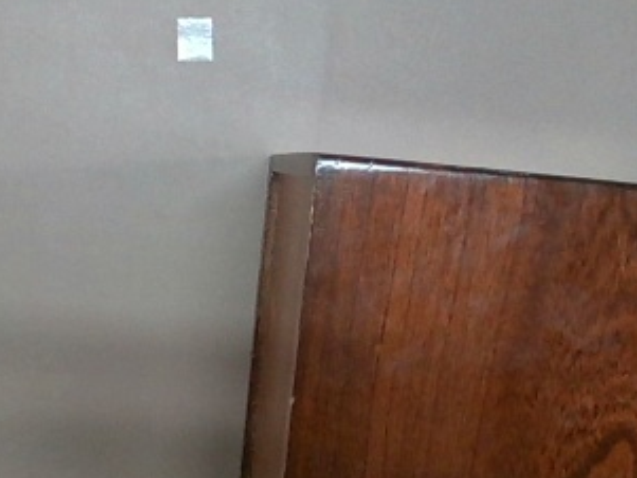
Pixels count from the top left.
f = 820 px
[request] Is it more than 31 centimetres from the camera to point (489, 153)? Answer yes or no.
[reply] Yes
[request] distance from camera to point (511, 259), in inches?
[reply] Depth: 15.3 inches.
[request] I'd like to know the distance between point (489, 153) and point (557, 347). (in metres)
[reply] Best guess: 0.234 metres.
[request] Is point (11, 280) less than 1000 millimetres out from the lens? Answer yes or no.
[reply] Yes
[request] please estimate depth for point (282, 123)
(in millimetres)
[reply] Roughly 575 millimetres.
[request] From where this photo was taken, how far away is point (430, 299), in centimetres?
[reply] Approximately 38.3 centimetres.
